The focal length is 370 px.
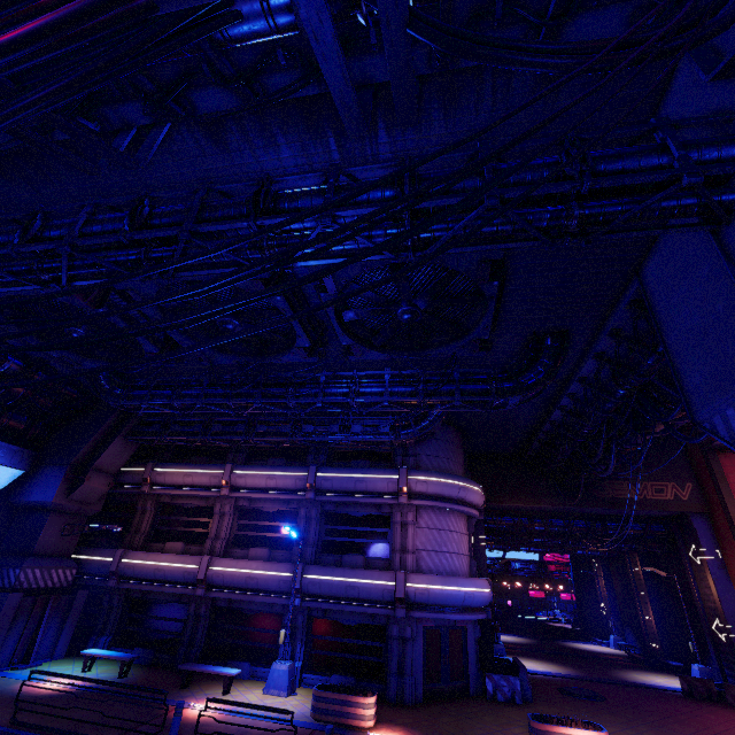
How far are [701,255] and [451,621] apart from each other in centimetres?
1773

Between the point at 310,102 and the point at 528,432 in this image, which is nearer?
the point at 310,102

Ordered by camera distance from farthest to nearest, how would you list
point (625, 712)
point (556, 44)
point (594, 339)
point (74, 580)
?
point (74, 580)
point (625, 712)
point (594, 339)
point (556, 44)

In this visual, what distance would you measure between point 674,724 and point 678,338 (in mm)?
17450

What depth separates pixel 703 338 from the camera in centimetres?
798

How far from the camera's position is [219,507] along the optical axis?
20312mm

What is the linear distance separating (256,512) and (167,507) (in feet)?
18.7

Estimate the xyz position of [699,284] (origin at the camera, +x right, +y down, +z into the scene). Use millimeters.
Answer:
(7266, -1820, 8031)

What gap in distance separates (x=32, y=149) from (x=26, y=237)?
3.14 m

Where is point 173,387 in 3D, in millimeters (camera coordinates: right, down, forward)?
(-7746, 805, 14711)

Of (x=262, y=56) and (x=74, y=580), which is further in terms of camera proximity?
(x=74, y=580)

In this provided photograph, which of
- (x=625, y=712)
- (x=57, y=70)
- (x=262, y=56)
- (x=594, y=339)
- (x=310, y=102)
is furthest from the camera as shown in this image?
(x=625, y=712)

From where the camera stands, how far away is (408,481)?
18453mm

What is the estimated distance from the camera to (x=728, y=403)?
740cm

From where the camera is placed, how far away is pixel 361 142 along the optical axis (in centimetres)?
791

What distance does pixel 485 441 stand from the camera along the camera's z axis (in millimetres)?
24469

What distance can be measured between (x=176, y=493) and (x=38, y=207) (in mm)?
17410

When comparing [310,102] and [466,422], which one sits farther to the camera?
[466,422]

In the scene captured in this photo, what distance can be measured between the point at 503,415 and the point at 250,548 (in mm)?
15261

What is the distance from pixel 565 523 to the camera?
1060 inches

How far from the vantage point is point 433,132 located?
7.62 meters

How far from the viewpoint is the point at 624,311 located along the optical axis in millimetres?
11523

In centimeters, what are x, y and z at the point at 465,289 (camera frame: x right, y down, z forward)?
(290, -229, 1084)
